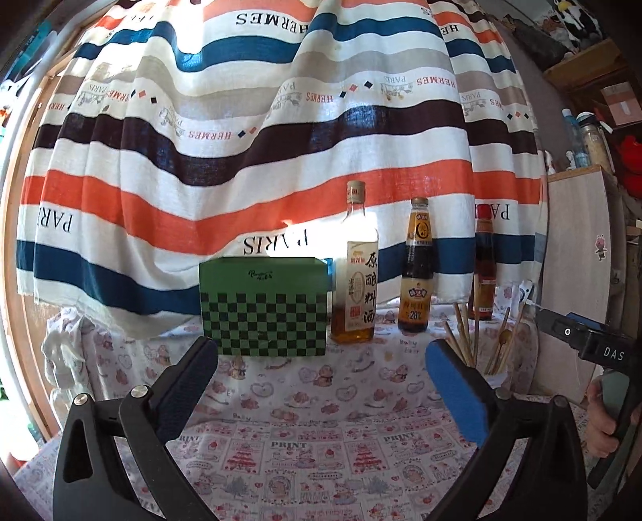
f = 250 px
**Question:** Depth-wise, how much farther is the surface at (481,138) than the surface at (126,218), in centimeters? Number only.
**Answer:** 12.6

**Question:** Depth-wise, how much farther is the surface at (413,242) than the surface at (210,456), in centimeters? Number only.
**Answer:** 16.2

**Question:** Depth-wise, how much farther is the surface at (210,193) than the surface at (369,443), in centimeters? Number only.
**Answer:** 8.7

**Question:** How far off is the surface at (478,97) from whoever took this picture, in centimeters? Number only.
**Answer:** 38.8

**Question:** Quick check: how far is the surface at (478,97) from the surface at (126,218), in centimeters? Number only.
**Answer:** 76.6

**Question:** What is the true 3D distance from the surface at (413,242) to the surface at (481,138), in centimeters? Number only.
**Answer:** 33.0

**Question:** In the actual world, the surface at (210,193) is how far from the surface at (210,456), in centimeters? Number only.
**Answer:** 43.1

